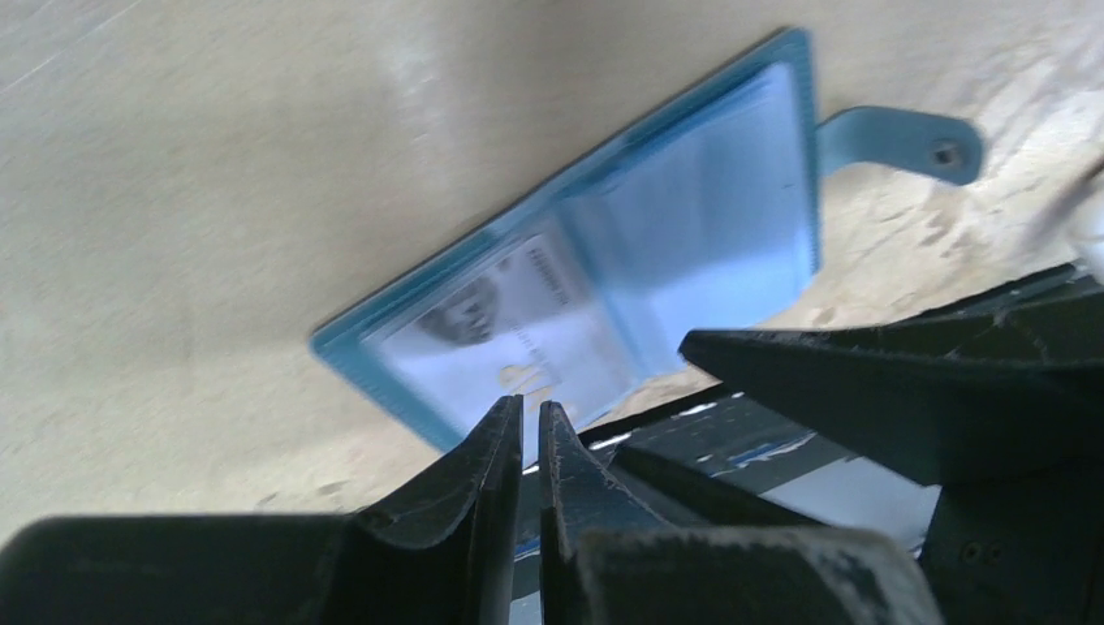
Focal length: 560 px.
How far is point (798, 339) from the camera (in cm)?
13.5
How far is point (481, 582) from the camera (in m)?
0.070
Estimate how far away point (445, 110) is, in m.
0.126
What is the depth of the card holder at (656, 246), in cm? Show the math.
Real size ≈ 18.4 cm
Edges: (398, 417), (876, 107)
Size in the image = √((876 - 398)² + (417 - 107)²) = 570 px
Depth = focal length × real size / size in the image = 560 × 18.4 / 570 = 18.1 cm
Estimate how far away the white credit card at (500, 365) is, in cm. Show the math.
Real size ≈ 6.3 cm
Edges: (435, 409), (598, 301)
Size in the image = √((598 - 435)² + (409 - 301)²) = 196 px
Depth = focal length × real size / size in the image = 560 × 6.3 / 196 = 18.0 cm
